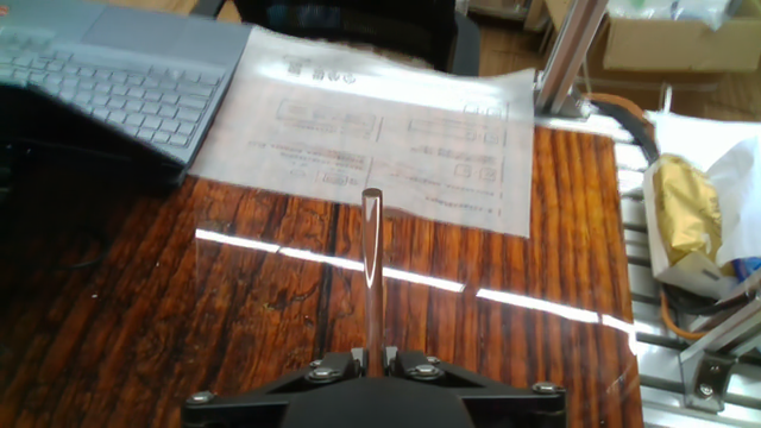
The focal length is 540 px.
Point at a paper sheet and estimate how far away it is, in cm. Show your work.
Pixel: (339, 123)
Edge pixels: (224, 100), (531, 154)
Span in the image = sqrt((531 - 224)**2 + (154 - 100)**2) = 312 px
Physical span ~ 34.4 cm
Distance from the camera = focal length * physical span / span in the image = 540 * 34.4 / 312 = 59.5 cm
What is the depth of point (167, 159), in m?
0.506
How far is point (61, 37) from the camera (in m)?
0.625
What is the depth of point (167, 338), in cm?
44.3
